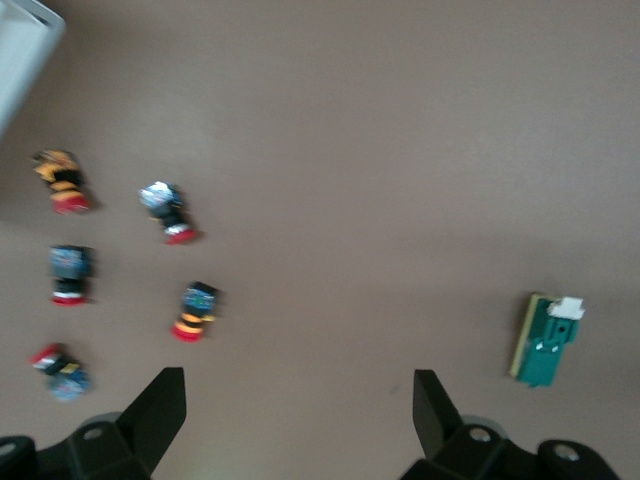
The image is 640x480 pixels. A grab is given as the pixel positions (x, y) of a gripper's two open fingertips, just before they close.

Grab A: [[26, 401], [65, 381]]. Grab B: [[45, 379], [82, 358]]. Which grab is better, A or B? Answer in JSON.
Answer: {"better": "B", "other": "finger_hits_object"}

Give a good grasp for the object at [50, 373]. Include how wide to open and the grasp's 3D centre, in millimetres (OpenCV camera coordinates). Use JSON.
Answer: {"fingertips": [[42, 378], [92, 366]], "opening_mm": 76, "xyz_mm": [-367, 184, 551]}

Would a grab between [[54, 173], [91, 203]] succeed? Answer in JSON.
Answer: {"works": false, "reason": "finger_hits_object"}

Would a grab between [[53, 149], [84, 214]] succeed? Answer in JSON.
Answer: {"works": true}

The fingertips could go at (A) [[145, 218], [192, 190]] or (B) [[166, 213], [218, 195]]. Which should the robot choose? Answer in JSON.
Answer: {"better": "A", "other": "finger_hits_object"}

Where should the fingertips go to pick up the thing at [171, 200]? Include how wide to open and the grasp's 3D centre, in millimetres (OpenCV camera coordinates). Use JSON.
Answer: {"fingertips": [[154, 221], [190, 204]], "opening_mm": 54, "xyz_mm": [-200, -42, 512]}

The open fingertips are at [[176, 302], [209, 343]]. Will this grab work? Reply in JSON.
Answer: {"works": true}

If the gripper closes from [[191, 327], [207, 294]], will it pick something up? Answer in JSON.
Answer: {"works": false, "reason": "too_narrow"}

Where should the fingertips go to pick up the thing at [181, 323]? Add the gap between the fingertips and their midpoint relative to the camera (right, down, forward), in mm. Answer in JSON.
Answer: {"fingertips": [[181, 303], [217, 318]], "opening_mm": 54, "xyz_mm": [-171, 92, 535]}

